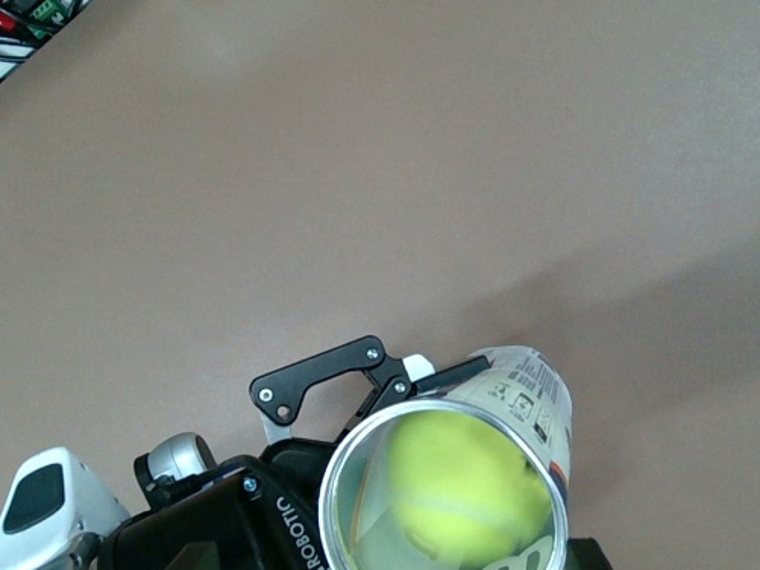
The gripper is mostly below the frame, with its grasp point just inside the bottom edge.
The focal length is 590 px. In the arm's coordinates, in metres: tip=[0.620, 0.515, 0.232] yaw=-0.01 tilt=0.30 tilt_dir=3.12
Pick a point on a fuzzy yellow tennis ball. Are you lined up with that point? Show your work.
Fuzzy yellow tennis ball: pixel (471, 501)
Spot straight below the gripper: (435, 496)
Offset right in the image ≈ 0.012 m
Offset up in the image ≈ 0.000 m
Image right, in the arm's axes = (cos(yaw), sin(yaw)) = (cos(-0.01), sin(-0.01)) = (1.000, -0.010)
Image up, in the arm's axes = (-sin(yaw), cos(yaw)) = (0.010, 1.000)
Move = offset right × image right + offset up × image up = 0.012 × (1.000, -0.010) + 0.000 × (0.010, 1.000) = (0.012, 0.000) m
Target = tip + move = (0.620, 0.515) + (0.012, 0.000) = (0.632, 0.515) m
Length of the move = √(0.012² + 0.000²) = 0.012 m
Lined up (within 0.02 m)? 0.012 < 0.02, so yes
